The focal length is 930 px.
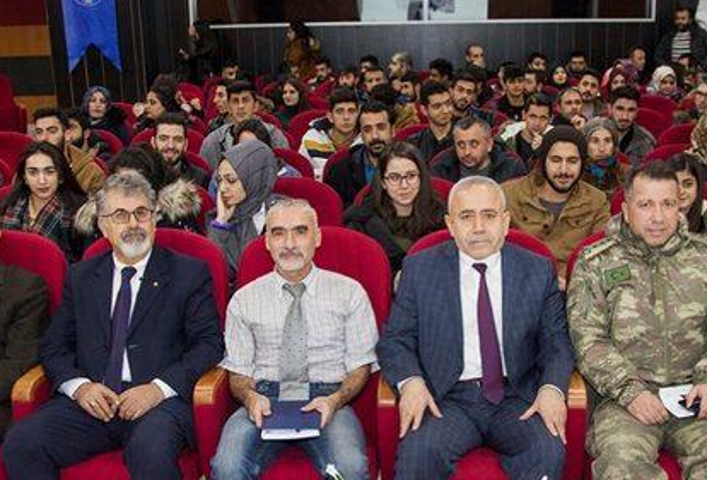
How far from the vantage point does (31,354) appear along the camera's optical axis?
3247mm

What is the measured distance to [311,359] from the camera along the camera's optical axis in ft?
10.2

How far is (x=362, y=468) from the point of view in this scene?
280 cm

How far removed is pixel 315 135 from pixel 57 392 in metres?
3.46

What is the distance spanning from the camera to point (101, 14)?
37.4 feet

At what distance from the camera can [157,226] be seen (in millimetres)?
4120

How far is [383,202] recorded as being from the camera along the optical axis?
4169 mm

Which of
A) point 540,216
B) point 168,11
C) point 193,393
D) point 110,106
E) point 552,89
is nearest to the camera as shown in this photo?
point 193,393

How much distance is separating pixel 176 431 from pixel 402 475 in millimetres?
733

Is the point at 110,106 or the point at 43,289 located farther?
the point at 110,106

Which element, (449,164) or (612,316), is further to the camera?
(449,164)

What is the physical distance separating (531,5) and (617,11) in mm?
1168

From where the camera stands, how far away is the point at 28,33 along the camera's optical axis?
1588 centimetres

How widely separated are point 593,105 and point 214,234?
15.2ft

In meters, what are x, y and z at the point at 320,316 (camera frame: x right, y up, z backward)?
(-0.11, -0.26, -3.11)

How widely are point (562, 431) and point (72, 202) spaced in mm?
2553

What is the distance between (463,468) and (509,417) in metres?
0.24

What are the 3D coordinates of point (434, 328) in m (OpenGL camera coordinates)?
(0.27, -0.29, -3.02)

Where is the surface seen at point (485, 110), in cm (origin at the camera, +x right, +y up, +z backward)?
(103, 100, -717)

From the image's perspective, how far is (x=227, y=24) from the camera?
42.9 ft

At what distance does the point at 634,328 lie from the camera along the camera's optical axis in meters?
2.95

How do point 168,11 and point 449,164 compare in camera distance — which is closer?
point 449,164

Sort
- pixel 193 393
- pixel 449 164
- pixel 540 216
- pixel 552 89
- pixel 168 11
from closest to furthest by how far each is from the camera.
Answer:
pixel 193 393 → pixel 540 216 → pixel 449 164 → pixel 552 89 → pixel 168 11
